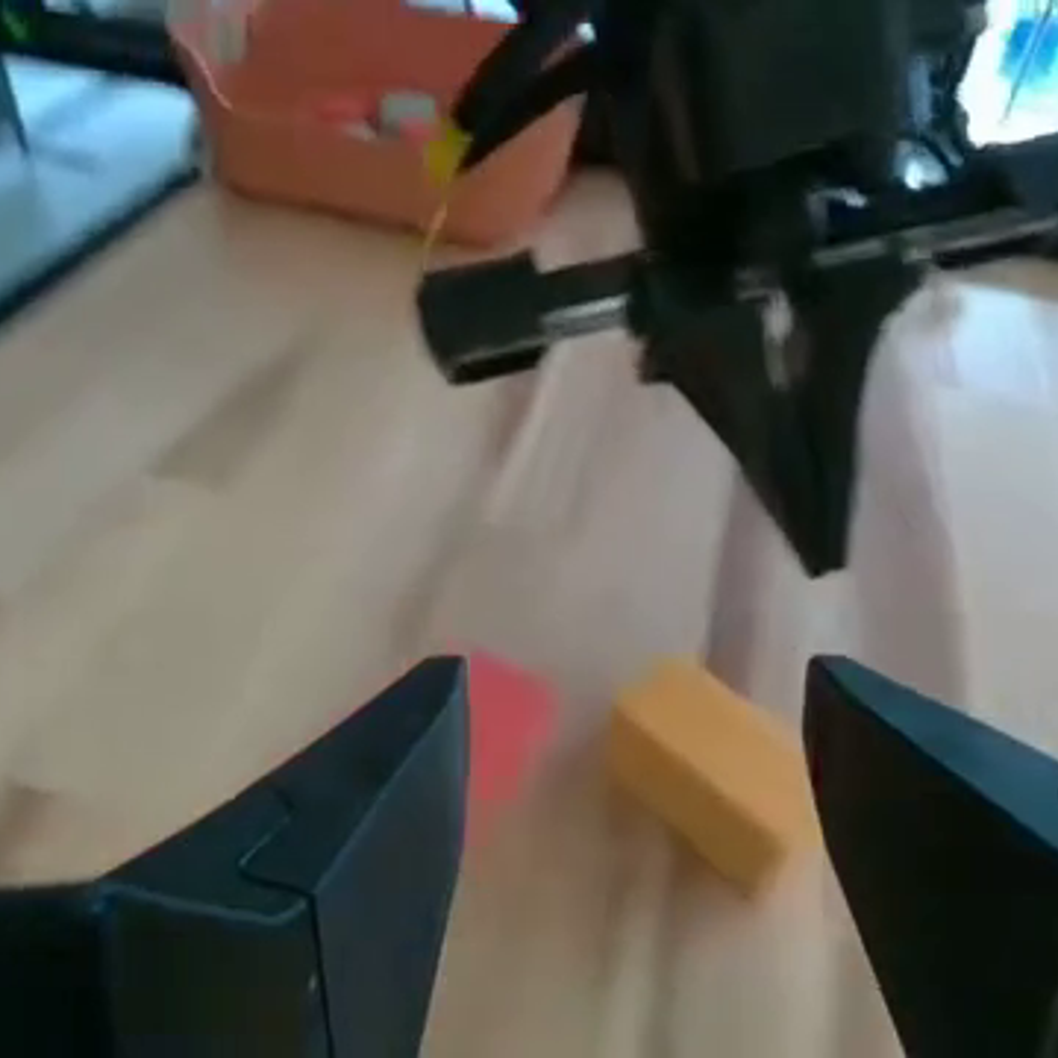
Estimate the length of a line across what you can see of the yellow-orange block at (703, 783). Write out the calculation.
Actual span ≈ 3.9 cm
Endpoints: (670, 821), (765, 713)
Span in pixels = √((765 − 670)² + (821 − 713)²) = 144 px
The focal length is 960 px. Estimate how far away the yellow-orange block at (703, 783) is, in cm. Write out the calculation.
Distance = focal length × actual span ÷ span in pixels = 960 × 3.9 ÷ 144 = 26.0 cm
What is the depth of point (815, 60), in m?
0.188
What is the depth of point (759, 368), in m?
0.239
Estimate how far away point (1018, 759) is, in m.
0.078
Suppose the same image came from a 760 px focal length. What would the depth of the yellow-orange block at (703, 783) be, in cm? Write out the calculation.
Distance = focal length × actual span ÷ span in pixels = 760 × 3.9 ÷ 144 = 20.6 cm
